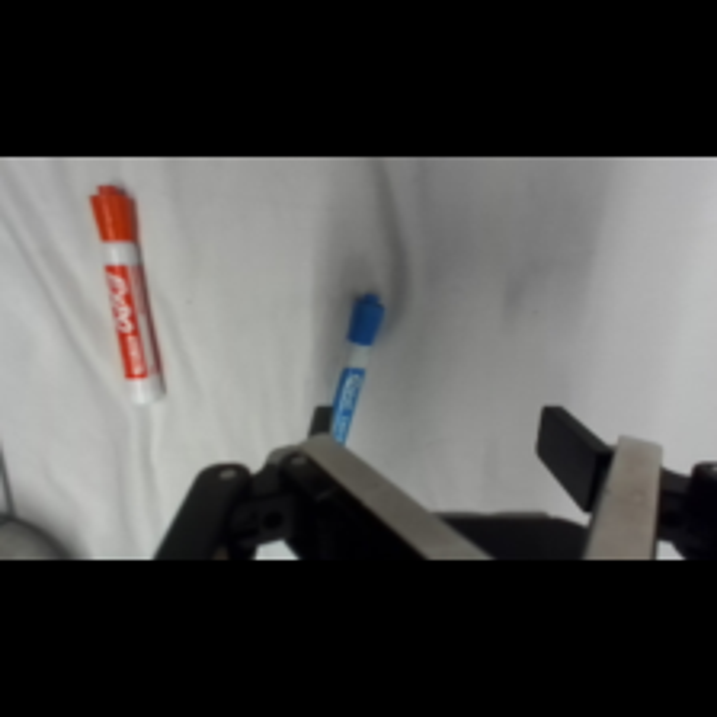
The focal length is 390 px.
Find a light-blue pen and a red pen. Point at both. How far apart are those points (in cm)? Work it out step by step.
Light-blue pen: at (356, 356), depth ≈ 22.1 cm
Red pen: at (126, 296), depth ≈ 21.1 cm
Offset in the image plane ≈ 13.0 cm
Depth offset = 22.1 − 21.1 = 1.0 cm
Straight-line distance = √(offset in the image plane² + depth offset²) = √(13.0² + 1.0²) = 13.0 cm
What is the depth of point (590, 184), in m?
0.224
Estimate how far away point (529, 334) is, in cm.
24.6
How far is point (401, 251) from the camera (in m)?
0.228
